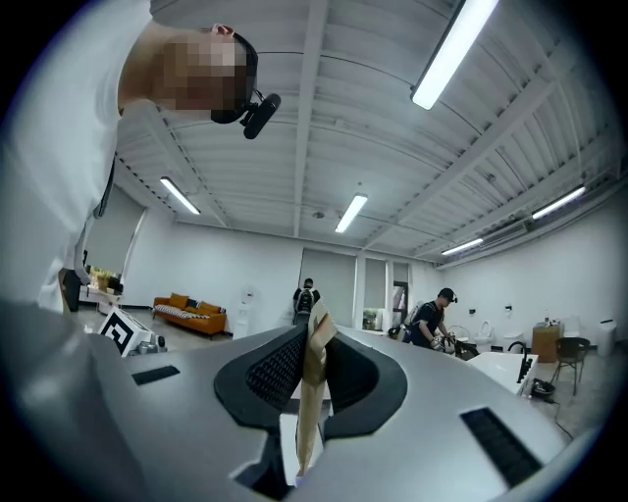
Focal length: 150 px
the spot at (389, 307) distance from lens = 3.84 meters
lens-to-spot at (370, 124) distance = 1.21 meters
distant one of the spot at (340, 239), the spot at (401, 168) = the spot at (340, 239)
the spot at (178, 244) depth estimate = 3.35 meters
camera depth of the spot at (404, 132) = 1.20 meters
